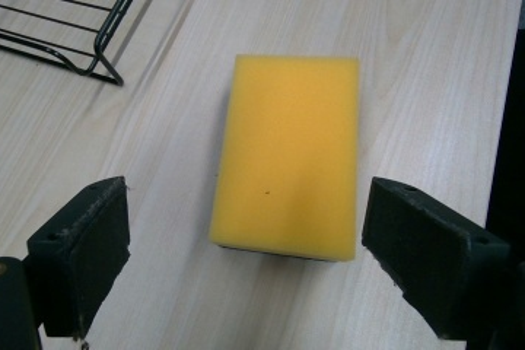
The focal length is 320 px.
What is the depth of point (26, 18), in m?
0.268
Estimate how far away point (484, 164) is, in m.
0.180
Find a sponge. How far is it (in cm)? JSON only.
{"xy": [289, 153], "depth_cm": 16.3}
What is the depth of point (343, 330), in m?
0.166
